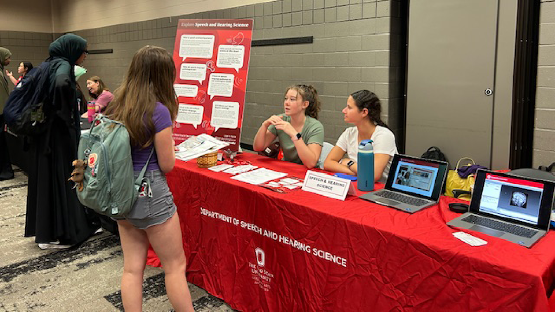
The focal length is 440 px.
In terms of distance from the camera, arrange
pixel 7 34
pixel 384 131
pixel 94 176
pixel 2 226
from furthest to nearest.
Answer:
pixel 7 34, pixel 2 226, pixel 384 131, pixel 94 176

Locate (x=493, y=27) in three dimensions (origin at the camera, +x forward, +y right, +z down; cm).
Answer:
(323, 157, -93)

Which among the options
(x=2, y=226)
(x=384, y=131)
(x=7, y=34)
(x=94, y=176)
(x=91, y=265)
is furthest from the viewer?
(x=7, y=34)

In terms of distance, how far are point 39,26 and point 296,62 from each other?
7.38 metres

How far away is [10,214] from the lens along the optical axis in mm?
4238

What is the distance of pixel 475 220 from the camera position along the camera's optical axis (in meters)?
1.70

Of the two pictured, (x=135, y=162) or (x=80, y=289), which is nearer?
(x=135, y=162)

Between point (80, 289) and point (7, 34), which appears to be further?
point (7, 34)

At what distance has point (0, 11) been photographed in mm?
9008

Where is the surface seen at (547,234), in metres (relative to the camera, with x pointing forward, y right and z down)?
(1.55, 0.95, 0.28)

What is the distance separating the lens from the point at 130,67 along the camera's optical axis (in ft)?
6.07

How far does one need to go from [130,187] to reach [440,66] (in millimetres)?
2759

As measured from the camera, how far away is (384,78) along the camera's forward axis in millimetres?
4031

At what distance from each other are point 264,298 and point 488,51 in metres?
2.45

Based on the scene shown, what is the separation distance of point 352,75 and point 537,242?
3.01m

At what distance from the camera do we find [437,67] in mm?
3602

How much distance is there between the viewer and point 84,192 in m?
1.80

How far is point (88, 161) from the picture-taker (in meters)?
1.79

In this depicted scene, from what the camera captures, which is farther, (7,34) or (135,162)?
(7,34)

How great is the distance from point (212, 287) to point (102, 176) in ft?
3.66

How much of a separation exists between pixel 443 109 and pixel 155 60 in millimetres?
2584

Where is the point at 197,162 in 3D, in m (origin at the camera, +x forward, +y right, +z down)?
(2.71, -0.49, 0.04)

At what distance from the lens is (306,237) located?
1.97 metres
